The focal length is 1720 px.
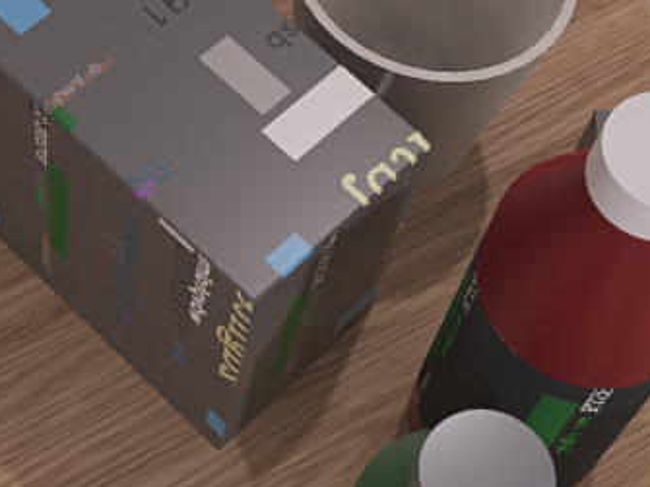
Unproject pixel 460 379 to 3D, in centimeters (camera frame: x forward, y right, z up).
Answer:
(44.8, 3.5, -3.5)

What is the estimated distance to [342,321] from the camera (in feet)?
1.631

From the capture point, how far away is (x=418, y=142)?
0.432 meters

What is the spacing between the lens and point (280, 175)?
42.2 centimetres

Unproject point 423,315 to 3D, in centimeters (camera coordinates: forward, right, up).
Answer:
(52.1, 3.0, -2.2)

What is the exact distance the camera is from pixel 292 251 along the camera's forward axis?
16.24 inches

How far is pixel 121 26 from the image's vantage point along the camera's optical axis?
43.5 centimetres

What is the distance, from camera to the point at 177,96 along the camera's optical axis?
0.428 metres

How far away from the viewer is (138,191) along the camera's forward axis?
41.4 cm

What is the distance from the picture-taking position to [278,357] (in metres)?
0.466

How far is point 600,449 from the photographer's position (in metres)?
0.460
